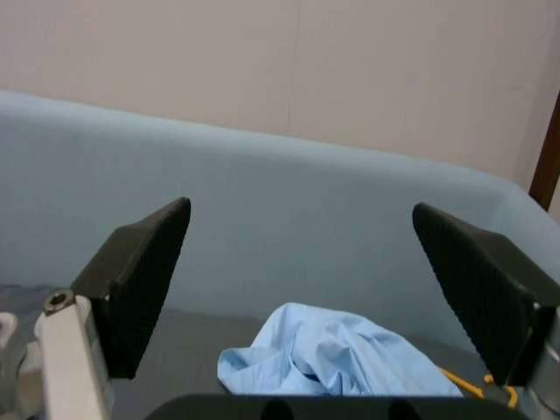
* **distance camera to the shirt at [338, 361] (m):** 0.506
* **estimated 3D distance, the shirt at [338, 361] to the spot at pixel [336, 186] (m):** 0.352
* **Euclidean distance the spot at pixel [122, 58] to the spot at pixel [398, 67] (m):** 0.780
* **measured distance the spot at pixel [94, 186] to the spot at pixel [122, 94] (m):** 0.222
